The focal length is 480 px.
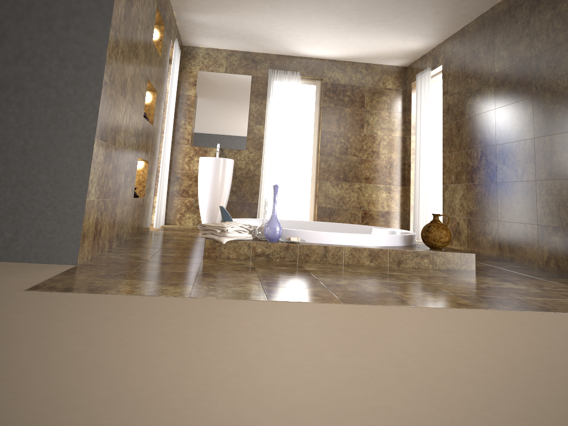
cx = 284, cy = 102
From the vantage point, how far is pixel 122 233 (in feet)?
12.6

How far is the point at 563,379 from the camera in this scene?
1.31m

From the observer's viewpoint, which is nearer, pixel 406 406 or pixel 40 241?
pixel 406 406

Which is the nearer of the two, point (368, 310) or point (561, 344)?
point (561, 344)

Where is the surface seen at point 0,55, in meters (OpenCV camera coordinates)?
(-1.68, -0.28, 2.83)

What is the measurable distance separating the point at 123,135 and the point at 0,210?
104 cm

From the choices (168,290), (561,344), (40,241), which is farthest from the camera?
(40,241)

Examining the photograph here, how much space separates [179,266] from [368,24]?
3.72 m

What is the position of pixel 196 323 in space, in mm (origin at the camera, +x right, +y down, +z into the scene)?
(-302, 756, 1646)

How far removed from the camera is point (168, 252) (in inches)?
136

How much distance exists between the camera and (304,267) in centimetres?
315

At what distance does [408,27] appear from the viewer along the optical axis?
5.64 m

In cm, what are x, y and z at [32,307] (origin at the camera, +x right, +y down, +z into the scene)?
(-90, 73, 172)

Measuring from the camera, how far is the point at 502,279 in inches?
125

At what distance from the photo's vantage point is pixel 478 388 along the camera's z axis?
3.97 ft

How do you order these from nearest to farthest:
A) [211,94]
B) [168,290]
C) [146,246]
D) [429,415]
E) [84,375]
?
[429,415] < [84,375] < [168,290] < [146,246] < [211,94]

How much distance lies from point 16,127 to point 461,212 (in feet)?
14.3

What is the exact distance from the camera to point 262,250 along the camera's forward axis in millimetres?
3396

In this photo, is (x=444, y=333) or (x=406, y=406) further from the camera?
(x=444, y=333)

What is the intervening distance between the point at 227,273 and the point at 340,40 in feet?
13.4

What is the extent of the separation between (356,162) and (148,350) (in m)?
5.72

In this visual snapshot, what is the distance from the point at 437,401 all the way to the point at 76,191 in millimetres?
2251

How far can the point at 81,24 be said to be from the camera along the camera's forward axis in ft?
9.58
